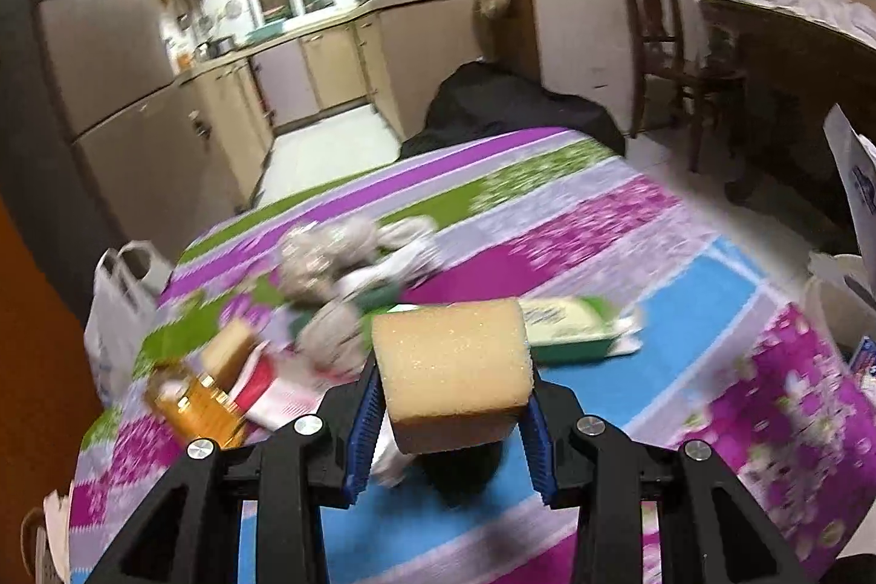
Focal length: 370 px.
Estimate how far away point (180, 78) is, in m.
1.032
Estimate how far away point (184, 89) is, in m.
1.103
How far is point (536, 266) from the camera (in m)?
0.279
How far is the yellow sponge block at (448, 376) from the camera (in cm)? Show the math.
True span ≈ 3.8 cm
Opposite edges: (383, 388), (532, 361)
Span in pixels = √((532 - 383)² + (388 - 361)²) = 151 px
Distance = focal length · true span / span in pixels = 370 · 3.8 / 151 = 9.3 cm
